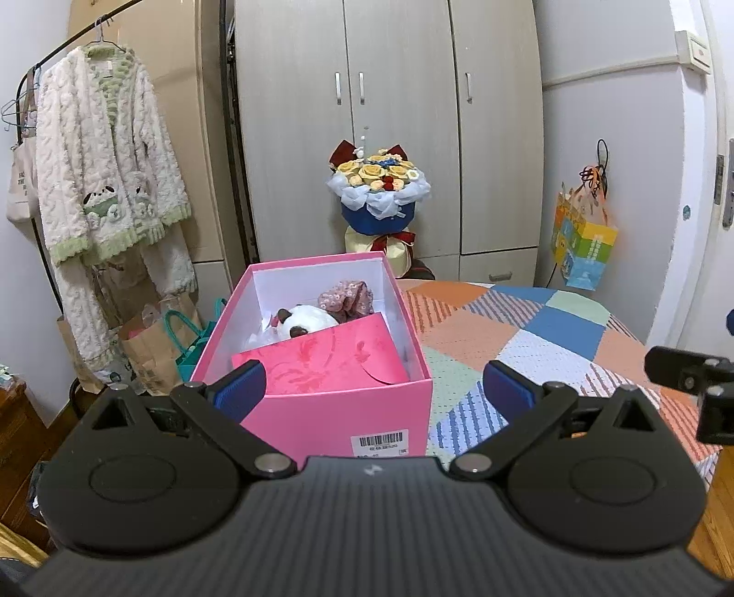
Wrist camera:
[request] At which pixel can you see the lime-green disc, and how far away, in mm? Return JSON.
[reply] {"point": null, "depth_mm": null}
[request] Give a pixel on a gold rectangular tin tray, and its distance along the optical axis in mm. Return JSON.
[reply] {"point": null, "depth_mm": null}
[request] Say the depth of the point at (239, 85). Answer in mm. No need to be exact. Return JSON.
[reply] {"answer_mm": 880}
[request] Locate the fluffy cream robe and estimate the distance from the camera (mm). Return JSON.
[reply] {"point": [106, 184], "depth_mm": 692}
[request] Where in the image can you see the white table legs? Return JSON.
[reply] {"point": null}
